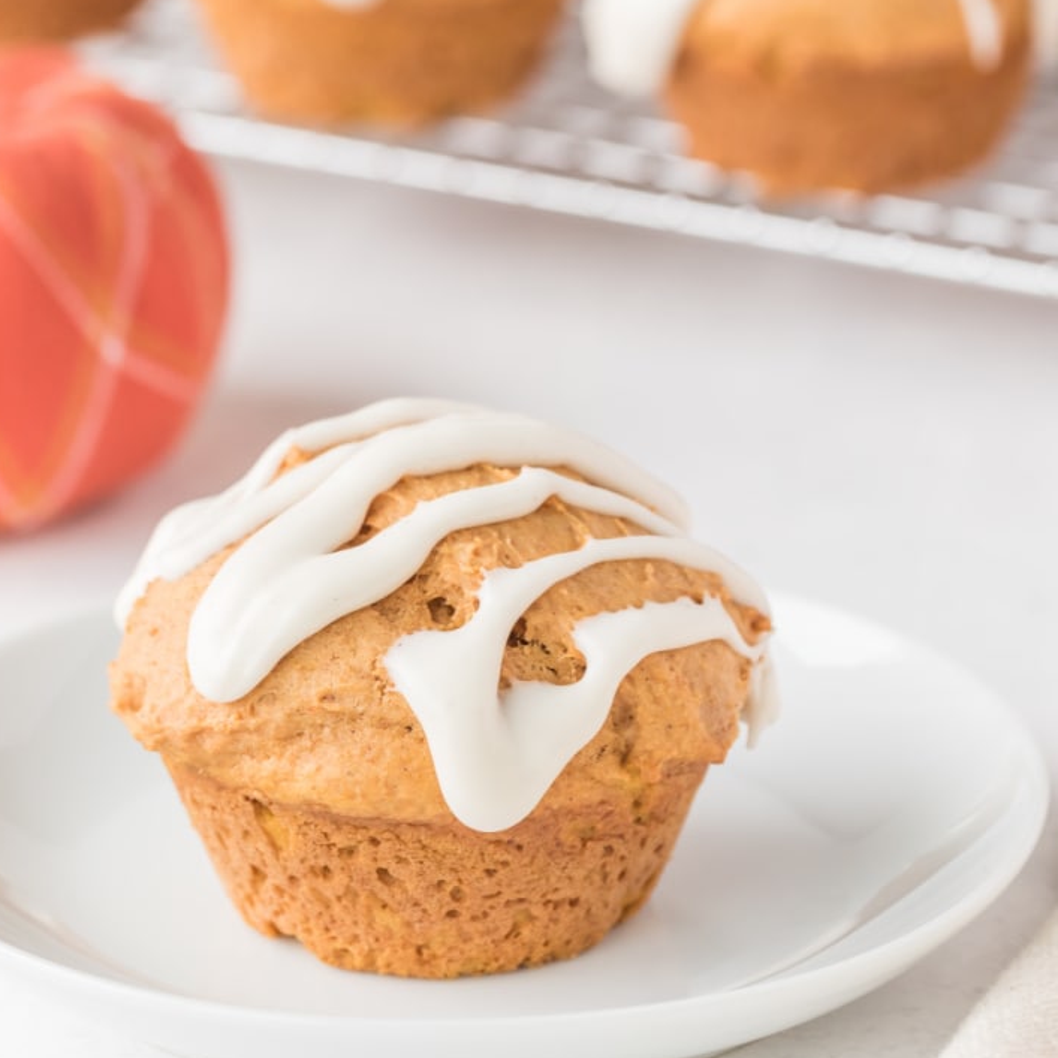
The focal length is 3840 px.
Measured across, the glazed muffin at pixel (440, 686) comes to 7.5 centimeters.
